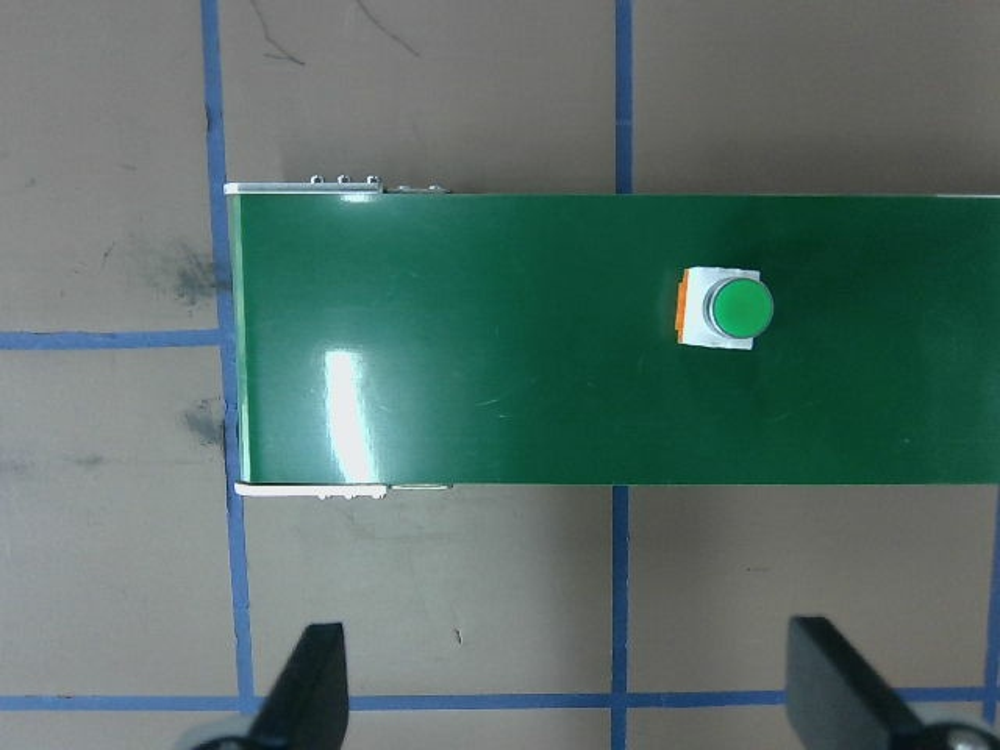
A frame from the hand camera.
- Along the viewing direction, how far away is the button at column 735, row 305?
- I'd say 33.4 centimetres.
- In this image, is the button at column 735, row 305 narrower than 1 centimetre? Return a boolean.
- False
